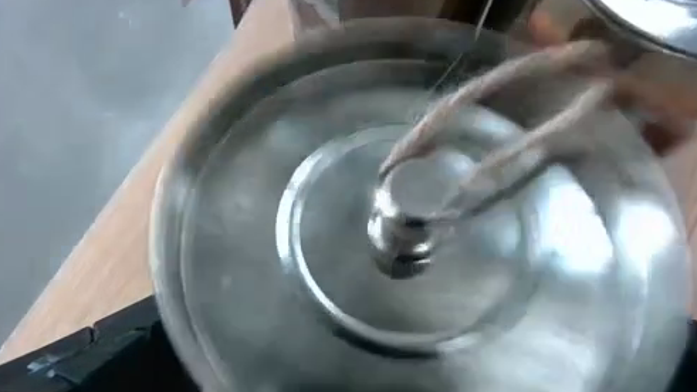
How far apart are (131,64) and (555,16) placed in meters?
1.474

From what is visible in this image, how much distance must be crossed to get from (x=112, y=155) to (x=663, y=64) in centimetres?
139.4

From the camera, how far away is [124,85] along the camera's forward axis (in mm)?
1349

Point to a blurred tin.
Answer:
(416,246)

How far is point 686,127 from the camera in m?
0.120

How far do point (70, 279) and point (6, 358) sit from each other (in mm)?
35

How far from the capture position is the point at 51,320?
166 mm

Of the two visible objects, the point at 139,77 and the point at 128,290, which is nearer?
the point at 128,290

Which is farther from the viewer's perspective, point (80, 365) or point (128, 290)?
point (128, 290)

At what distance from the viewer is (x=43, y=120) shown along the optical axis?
52.11 inches

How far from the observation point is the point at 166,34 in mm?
1396

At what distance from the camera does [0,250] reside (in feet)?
3.987

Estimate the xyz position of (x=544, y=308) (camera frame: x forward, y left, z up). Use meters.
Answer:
(0.075, -0.032, -0.019)

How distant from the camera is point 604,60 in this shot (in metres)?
0.106

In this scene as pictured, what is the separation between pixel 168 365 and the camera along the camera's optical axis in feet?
0.259

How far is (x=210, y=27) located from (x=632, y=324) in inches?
59.06

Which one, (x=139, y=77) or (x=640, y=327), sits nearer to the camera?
(x=640, y=327)

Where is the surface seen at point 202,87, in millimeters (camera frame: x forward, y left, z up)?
(195, 61, 45)
